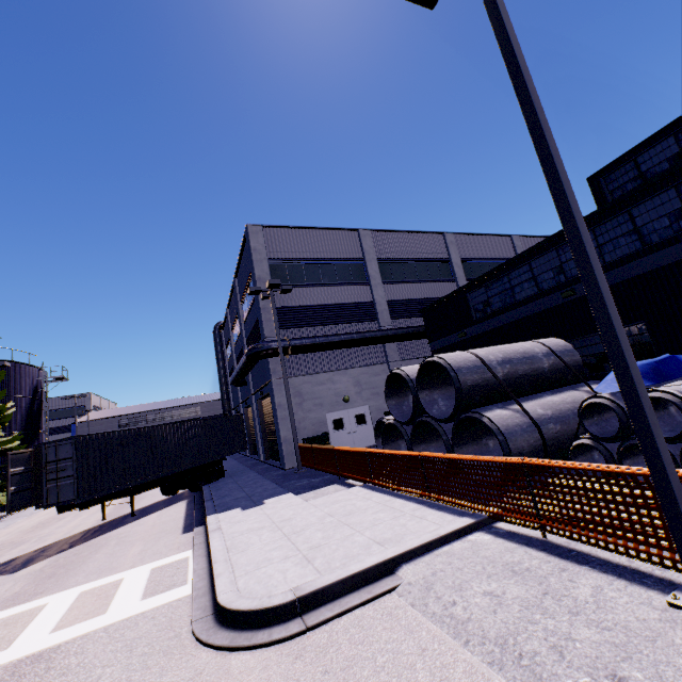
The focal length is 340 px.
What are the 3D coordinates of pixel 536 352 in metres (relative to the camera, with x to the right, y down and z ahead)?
(6.43, 0.37, 11.22)

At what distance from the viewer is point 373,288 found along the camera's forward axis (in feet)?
79.3

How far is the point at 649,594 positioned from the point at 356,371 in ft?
60.8

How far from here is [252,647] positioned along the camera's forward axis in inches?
177

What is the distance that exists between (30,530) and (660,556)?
79.2 ft

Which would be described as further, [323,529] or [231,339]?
[231,339]

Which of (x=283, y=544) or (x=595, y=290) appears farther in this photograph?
(x=283, y=544)

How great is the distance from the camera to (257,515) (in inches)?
398

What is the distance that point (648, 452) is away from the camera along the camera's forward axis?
12.5 feet

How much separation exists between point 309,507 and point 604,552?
6993 mm

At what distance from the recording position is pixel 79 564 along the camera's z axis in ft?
31.9

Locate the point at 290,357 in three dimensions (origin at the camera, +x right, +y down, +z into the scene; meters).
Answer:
(-3.08, 1.01, 20.77)

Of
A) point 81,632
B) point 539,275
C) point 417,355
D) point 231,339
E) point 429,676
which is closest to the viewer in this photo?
point 429,676

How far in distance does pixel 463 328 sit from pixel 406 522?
1362 centimetres

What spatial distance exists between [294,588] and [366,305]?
1973 centimetres

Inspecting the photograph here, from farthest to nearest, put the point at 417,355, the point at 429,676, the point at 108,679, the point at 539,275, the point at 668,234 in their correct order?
1. the point at 417,355
2. the point at 539,275
3. the point at 668,234
4. the point at 108,679
5. the point at 429,676

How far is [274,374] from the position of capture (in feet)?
65.4

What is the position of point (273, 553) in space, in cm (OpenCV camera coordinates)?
(-137, 431, 691)

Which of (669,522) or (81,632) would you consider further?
(81,632)

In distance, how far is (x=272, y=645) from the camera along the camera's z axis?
4.48 metres

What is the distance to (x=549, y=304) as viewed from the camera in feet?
46.8

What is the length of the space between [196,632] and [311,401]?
15.6 metres

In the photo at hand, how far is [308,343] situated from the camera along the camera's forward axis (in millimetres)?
19844
